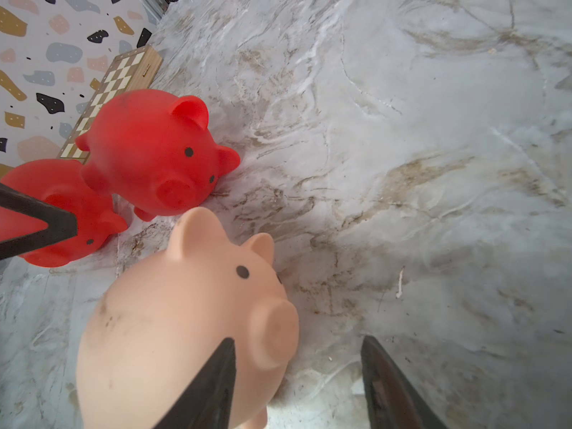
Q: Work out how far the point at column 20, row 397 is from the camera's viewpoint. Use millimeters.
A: It's 300 millimeters away.
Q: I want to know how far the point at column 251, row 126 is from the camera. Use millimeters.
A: I'd estimate 277 millimeters.
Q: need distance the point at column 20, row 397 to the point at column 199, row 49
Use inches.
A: 19.7 inches or so.
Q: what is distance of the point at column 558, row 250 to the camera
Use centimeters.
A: 12.1 centimeters from the camera.
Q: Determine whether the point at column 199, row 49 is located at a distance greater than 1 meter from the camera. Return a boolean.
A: False
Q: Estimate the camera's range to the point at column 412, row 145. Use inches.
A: About 7.1 inches from the camera.
